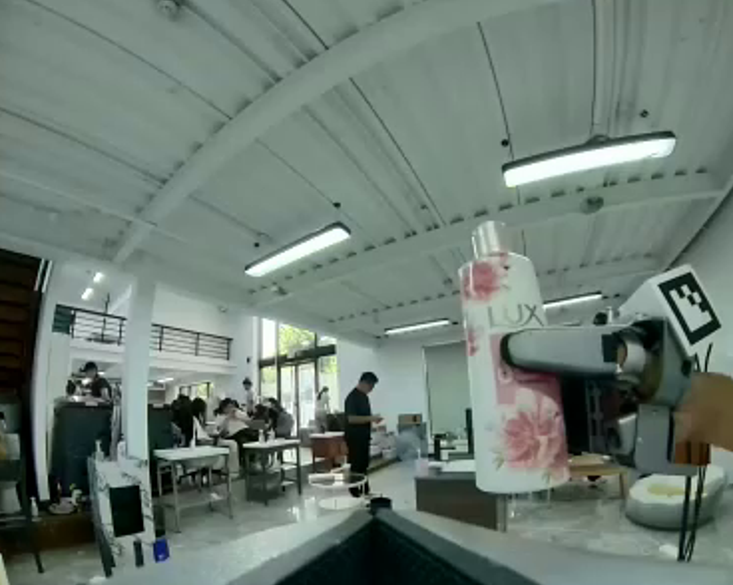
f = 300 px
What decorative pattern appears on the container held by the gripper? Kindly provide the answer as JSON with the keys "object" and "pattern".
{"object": "container held by the gripper", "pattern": "pink flowers on a white background"}
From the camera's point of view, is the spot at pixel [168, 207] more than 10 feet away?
Nope
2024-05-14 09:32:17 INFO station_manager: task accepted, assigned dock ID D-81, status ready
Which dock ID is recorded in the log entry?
Dock ID D-81
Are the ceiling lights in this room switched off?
No, the ceiling lights are switched on.
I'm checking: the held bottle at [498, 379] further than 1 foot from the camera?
Nope
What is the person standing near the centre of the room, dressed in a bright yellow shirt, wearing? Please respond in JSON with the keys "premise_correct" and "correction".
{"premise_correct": false, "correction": "The person standing near the centre of the room is wearing dark clothing, not a bright yellow shirt."}
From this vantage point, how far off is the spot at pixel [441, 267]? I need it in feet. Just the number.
12.6
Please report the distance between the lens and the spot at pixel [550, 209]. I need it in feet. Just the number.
8.1
